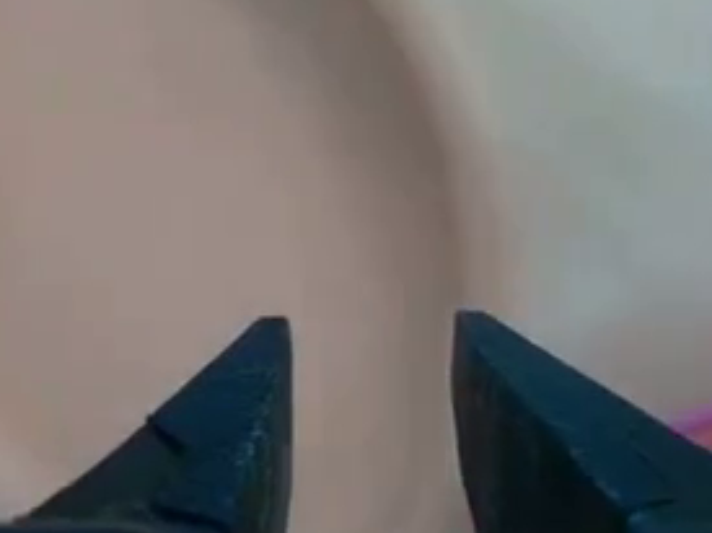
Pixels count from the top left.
The distance between the lens and the point at (68, 391) is 22.9 centimetres.
Measured from the camera, the closer of the point at (710, 327) and the point at (117, 360) is the point at (710, 327).
The point at (348, 335) lies at roughly 19.7 centimetres from the camera.
Between the point at (138, 329) and the point at (508, 430), the object deeper in the scene is the point at (138, 329).
The image puts the point at (42, 187) at a depth of 21.4 centimetres.
